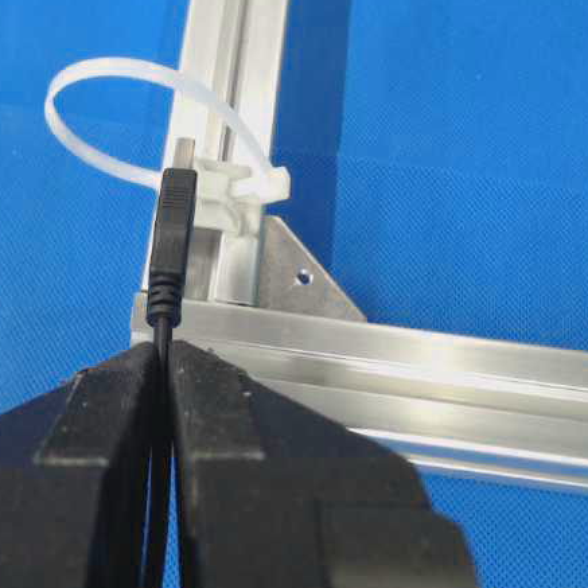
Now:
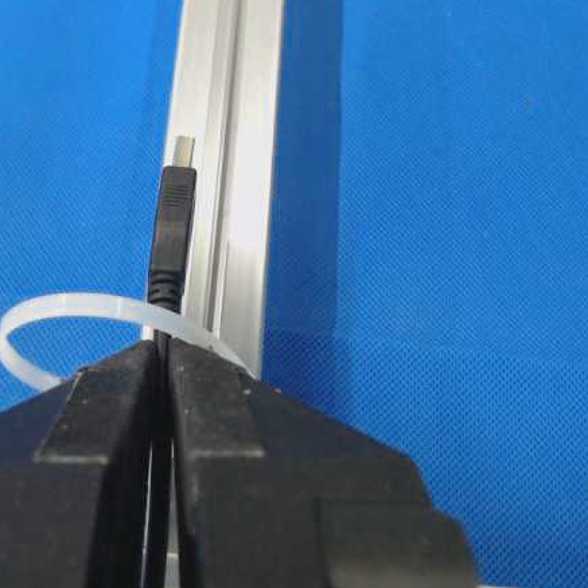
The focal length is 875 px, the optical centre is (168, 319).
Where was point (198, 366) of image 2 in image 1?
on the gripper
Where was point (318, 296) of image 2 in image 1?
[324, 122]
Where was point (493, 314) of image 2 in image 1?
[483, 140]
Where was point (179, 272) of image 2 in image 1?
moved
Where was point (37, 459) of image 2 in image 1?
on the gripper
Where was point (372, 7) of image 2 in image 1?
out of view
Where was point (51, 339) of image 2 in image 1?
hidden
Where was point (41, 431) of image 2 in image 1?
on the gripper
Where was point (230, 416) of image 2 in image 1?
on the gripper
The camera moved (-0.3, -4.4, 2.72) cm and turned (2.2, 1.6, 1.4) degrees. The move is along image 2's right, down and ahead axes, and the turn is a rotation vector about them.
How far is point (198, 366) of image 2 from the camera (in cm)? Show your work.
Match in image 1: it moves with the camera, so can't triangulate
Depth ≈ 13.2 cm
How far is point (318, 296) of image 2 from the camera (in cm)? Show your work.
Match in image 1: (324, 122)
Lens distortion: small
With the camera's turn undone = (324, 122) rotated by (-2.2, -1.6, -1.4) degrees = (293, 154)
Disparity in y = 154 − 296 = -142 px
Pixels from centre = 154 − 319 = -165 px
Depth = (focal length × move down − pixels from centre × move ahead) / disparity = (875 × (-4.4) − (-165) × 2.72) / (-142) = (-3850 − (-448.8)) / (-142) = -3401.2 / (-142) = 24.0 cm
